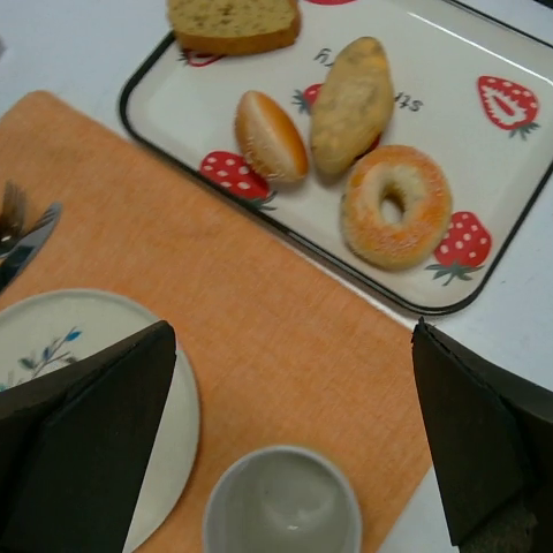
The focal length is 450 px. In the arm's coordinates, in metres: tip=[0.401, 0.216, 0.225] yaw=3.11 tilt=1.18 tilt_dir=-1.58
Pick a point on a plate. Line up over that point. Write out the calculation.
Plate: pixel (492, 100)
Spot straight below the gripper: (320, 380)
Error right in the image ≈ 0.150 m
Error up in the image ≈ 0.240 m
Image right, in the arm's axes = (cos(yaw), sin(yaw)) = (cos(3.11), sin(3.11)) = (-1.000, 0.032)
Image up, in the arm's axes = (-sin(yaw), cos(yaw)) = (-0.032, -1.000)
Move = error right × image right + error up × image up = 0.150 × (-1.000, 0.032) + 0.240 × (-0.032, -1.000) = (-0.158, -0.235) m
Target = tip + move = (0.401, 0.216) + (-0.158, -0.235) = (0.243, -0.019) m
Length of the move = √((-0.158)² + (-0.235)²) = 0.283 m
Lined up before the move (within 0.02 m)? 0.283 ≥ 0.02, so no
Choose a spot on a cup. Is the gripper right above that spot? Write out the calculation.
Cup: pixel (282, 500)
Spot straight below the gripper: (320, 380)
Error right in the image ≈ -0.025 m
Error up in the image ≈ -0.083 m
Image right, in the arm's axes = (cos(yaw), sin(yaw)) = (cos(3.11), sin(3.11)) = (-1.000, 0.032)
Image up, in the arm's axes = (-sin(yaw), cos(yaw)) = (-0.032, -1.000)
Move = error right × image right + error up × image up = -0.025 × (-1.000, 0.032) + (-0.083) × (-0.032, -1.000) = (0.028, 0.082) m
Target = tip + move = (0.401, 0.216) + (0.028, 0.082) = (0.429, 0.298) m
Length of the move = √(0.028² + 0.082²) = 0.087 m
Lined up (within 0.02 m)? 0.087 ≥ 0.02, so no
